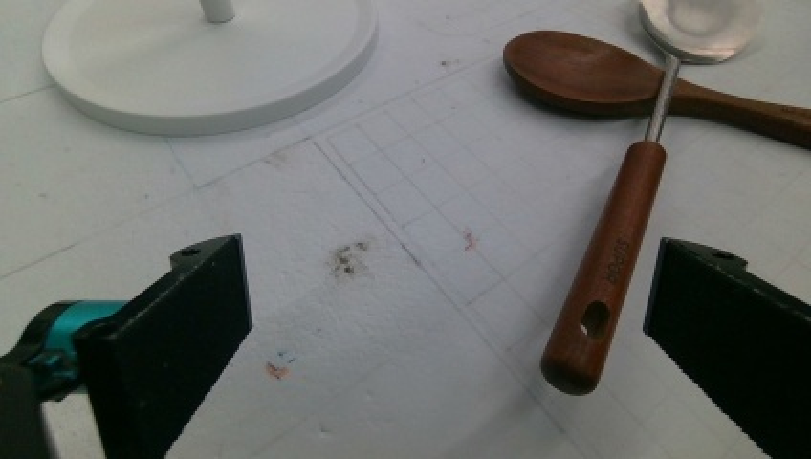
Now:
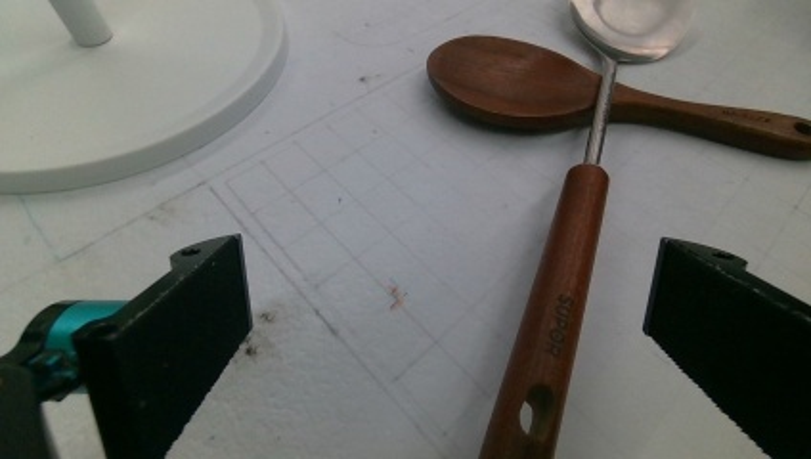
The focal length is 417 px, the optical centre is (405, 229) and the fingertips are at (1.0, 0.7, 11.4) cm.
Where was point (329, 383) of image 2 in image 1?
[413, 301]
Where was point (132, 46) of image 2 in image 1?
[251, 25]
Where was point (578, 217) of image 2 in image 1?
[637, 181]
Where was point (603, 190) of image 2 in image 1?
[661, 163]
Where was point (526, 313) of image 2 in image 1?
[587, 253]
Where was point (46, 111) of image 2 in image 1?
[185, 72]
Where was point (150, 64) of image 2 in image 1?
[265, 39]
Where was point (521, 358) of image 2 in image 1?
[582, 283]
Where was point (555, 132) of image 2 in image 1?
[617, 120]
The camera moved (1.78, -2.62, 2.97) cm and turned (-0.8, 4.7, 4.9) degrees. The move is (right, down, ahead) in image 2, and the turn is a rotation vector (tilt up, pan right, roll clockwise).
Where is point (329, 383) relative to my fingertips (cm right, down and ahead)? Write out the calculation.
In image 1: (413, 301)
Lens distortion: small
Without the rotation = (413, 301) rotated by (0.8, -4.7, -4.9) degrees = (385, 296)
Disparity in y = 296 - 383 = -87 px
Pixels from centre = 296 - 229 = 67 px
Depth = (focal length * move down - pixels from centre * move ahead) / disparity = (417 * (-2.62) - 67 * 2.97) / (-87) = (-1092.54 - 198.99) / (-87) = -1291.53 / (-87) = 14.8 cm
Right of the camera = (x - centre x) * depth / focal length = (329 - 405) * 14.8 / 417 = -2.7 cm
Down from the camera = (y - centre y) * depth / focal length = (383 - 229) * 14.8 / 417 = 5.5 cm
From the fingertips = (right, down, depth) - fingertips = (-2.7, 5.5, 14.8) - (1.0, 0.7, 11.4) = (-3.7, 4.8, 3.4) cm
If I closed now, would that point be between the fingertips? no
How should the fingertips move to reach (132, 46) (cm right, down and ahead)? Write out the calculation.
In image 1: (251, 25)
Lens distortion: small
Without the rotation = (251, 25) rotated by (0.8, -4.7, -4.9) degrees = (191, 26)
Disparity in x = 191 - 132 = 59 px
Pixels from centre = 191 - 405 = -214 px
Depth = (focal length * move right - pixels from centre * move ahead) / disparity = (417 * 1.78 - (-214) * 2.97) / 59 = (742.26 - (-635.58)) / 59 = 1377.84 / 59 = 23.4 cm
Right of the camera ~ -15.5 cm
Down from the camera ~ -10.4 cm
From the fingertips = (right, down, depth) - fingertips = (-15.5, -10.4, 23.4) - (1.0, 0.7, 11.4) = (-16.5, -11.1, 12.0) cm
If I closed now, would that point be between the fingertips? no
